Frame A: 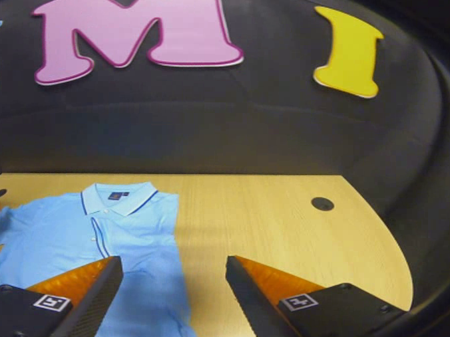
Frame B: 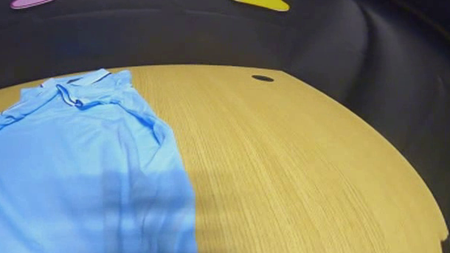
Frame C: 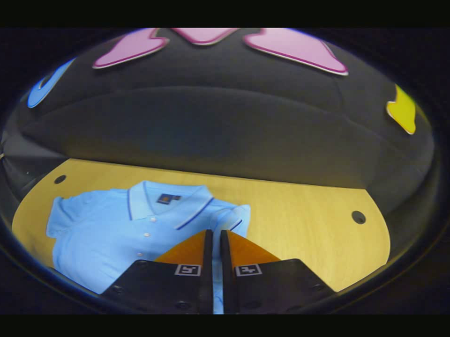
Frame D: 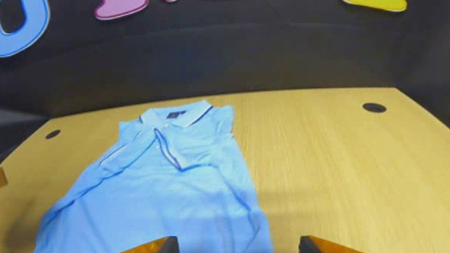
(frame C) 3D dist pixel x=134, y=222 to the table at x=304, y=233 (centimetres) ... 32.5
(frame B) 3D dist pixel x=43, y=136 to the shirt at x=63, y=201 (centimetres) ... 16.7
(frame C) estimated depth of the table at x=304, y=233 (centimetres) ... 24.0
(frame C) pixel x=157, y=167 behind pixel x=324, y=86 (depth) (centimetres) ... 20.4
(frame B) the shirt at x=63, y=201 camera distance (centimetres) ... 17.8
